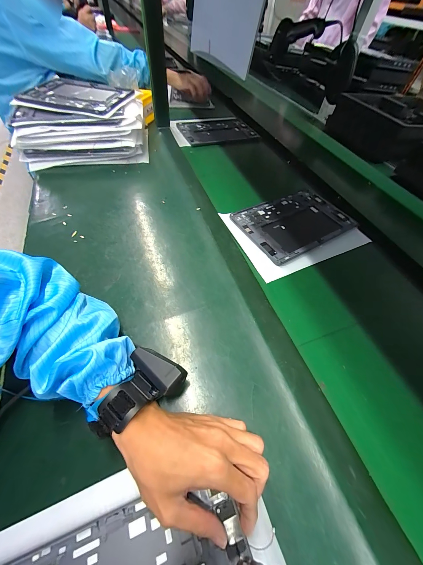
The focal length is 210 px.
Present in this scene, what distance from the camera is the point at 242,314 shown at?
1.118 feet

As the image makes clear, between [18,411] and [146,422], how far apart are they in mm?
170

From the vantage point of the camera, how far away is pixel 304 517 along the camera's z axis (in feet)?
0.72

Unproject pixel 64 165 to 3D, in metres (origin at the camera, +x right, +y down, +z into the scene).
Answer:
(-0.393, -0.312, 0.571)

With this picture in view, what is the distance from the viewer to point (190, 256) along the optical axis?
1.347 feet

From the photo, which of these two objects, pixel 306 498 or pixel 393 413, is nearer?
pixel 306 498

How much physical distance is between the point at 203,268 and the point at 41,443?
0.31m

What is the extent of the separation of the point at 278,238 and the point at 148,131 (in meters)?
0.59

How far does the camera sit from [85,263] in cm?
39.4

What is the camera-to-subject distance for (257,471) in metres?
0.20

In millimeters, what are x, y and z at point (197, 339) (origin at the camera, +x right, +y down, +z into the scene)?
(-21, 84, 317)

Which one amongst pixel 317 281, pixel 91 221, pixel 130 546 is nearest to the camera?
pixel 130 546

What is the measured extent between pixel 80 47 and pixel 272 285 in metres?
1.08

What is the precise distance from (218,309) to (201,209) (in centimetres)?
25.3

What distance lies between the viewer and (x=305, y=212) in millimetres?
519

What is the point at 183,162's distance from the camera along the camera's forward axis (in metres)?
0.63

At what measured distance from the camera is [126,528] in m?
0.21

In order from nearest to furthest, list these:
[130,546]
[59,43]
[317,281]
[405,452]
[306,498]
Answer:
[130,546], [306,498], [405,452], [317,281], [59,43]

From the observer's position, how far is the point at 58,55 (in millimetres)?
793

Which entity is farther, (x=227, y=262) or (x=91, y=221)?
(x=91, y=221)

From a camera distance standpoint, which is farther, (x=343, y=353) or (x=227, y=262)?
(x=227, y=262)

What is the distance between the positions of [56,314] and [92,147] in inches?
19.63

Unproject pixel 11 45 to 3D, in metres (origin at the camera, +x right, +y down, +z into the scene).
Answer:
(-0.715, -0.847, 0.765)
